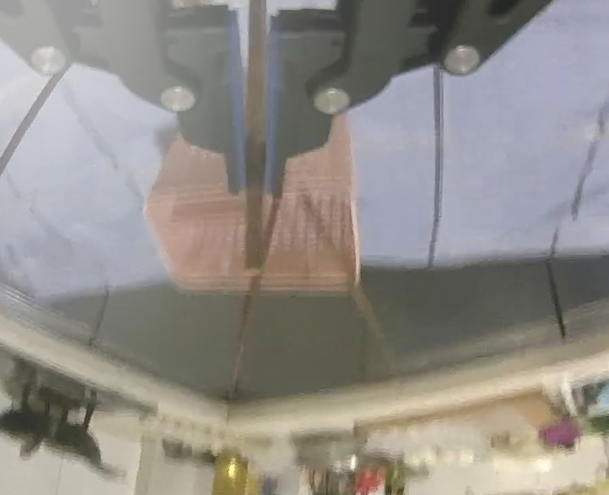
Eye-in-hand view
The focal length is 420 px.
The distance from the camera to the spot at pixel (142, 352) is 83 cm.
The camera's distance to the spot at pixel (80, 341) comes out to 73 cm.
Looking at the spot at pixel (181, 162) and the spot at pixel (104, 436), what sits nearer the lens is the spot at pixel (181, 162).
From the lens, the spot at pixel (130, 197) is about 46 cm away.
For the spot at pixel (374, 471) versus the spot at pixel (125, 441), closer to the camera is the spot at pixel (374, 471).
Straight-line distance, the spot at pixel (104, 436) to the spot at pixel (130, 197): 107 cm.
